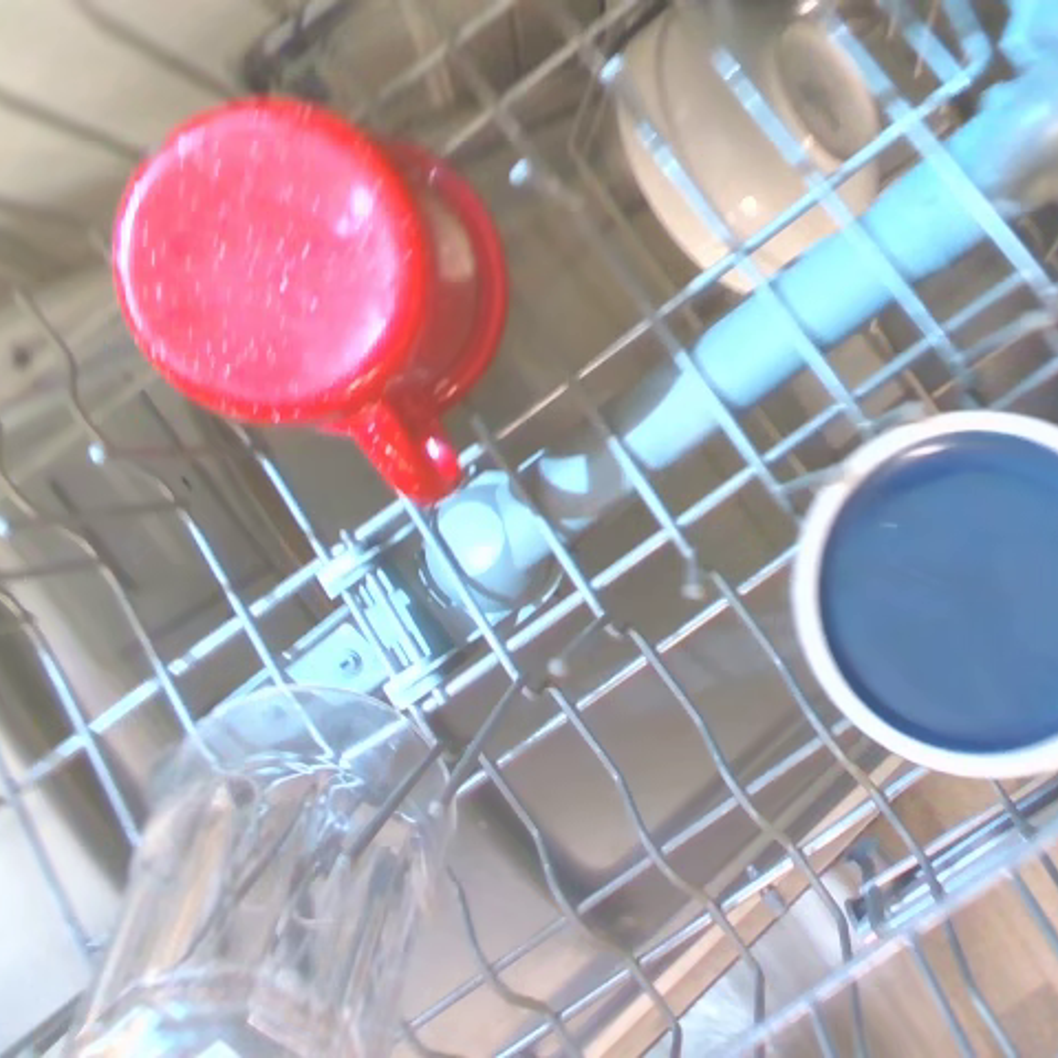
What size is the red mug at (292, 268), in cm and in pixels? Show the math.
Actual size ~ 10.7 cm
Edge pixels: (124, 194), (491, 356)
Apparent size = sqrt((491 - 124)**2 + (356 - 194)**2) = 401 px
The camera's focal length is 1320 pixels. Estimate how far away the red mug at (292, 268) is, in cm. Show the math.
Depth = focal length * actual size / apparent size = 1320 * 10.7 / 401 = 35.2 cm
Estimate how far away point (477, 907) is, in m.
0.430
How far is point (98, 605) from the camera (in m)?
0.447
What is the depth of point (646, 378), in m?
0.403
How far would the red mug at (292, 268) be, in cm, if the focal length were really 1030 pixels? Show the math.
Depth = focal length * actual size / apparent size = 1030 * 10.7 / 401 = 27.5 cm
